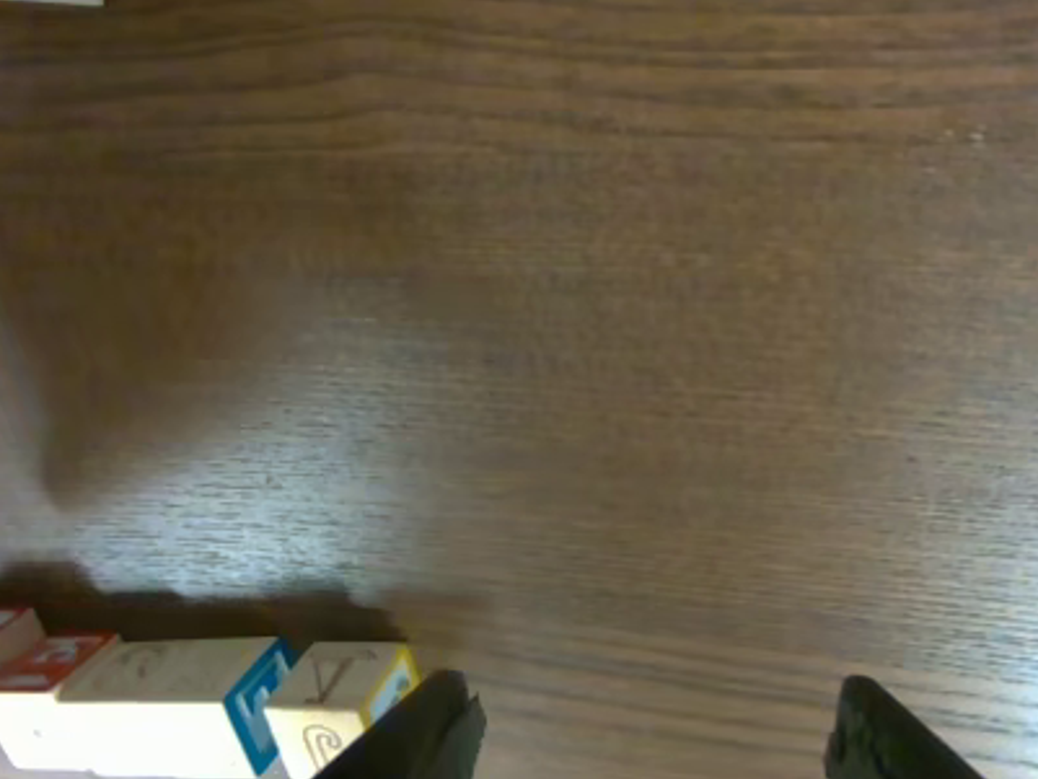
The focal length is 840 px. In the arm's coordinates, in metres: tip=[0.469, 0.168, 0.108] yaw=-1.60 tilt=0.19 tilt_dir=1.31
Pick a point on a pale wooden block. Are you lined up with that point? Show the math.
Pale wooden block: at (353, 679)
Spot straight below the gripper: (738, 378)
Gap right in the picture ≈ -0.103 m
Gap up in the picture ≈ -0.093 m
Picture right, in the arm's axes = (cos(yaw), sin(yaw)) = (cos(-1.60), sin(-1.60)) = (-0.029, -1.000)
Picture up, in the arm's axes = (-sin(yaw), cos(yaw)) = (1.000, -0.029)
Move = gap right × picture right + gap up × picture up = -0.103 × (-0.029, -1.000) + (-0.093) × (1.000, -0.029) = (-0.090, 0.106) m
Goal = tip + move = (0.469, 0.168) + (-0.090, 0.106) = (0.379, 0.274) m
Length of the move = √((-0.090)² + 0.106²) = 0.139 m
Lined up (within 0.02 m)? 0.139 ≥ 0.02, so no
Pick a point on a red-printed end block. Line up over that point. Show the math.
Red-printed end block: at (37, 671)
Spot straight below the gripper: (738, 378)
Gap right in the picture ≈ -0.211 m
Gap up in the picture ≈ -0.106 m
Picture right, in the arm's axes = (cos(yaw), sin(yaw)) = (cos(-1.60), sin(-1.60)) = (-0.029, -1.000)
Picture up, in the arm's axes = (-sin(yaw), cos(yaw)) = (1.000, -0.029)
Move = gap right × picture right + gap up × picture up = -0.211 × (-0.029, -1.000) + (-0.106) × (1.000, -0.029) = (-0.100, 0.214) m
Goal = tip + move = (0.469, 0.168) + (-0.100, 0.214) = (0.369, 0.382) m
Length of the move = √((-0.100)² + 0.214²) = 0.236 m
Lined up to begin with (within 0.02 m)? 0.236 ≥ 0.02, so no
